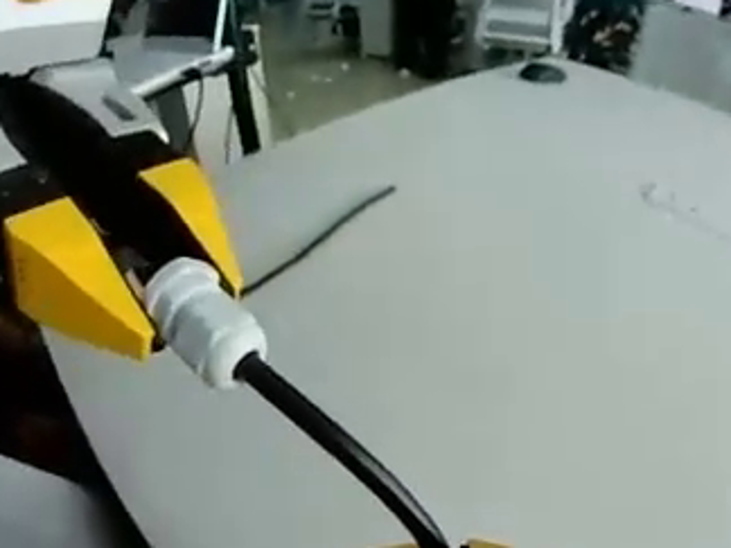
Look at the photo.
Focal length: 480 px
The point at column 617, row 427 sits 26.3 centimeters from the camera.
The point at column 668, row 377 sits 28.7 centimeters from the camera.
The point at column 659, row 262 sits 39.2 centimeters from the camera.
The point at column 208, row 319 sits 10.0 centimeters from the camera.
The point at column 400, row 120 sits 70.1 centimeters from the camera.
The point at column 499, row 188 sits 51.5 centimeters from the camera.
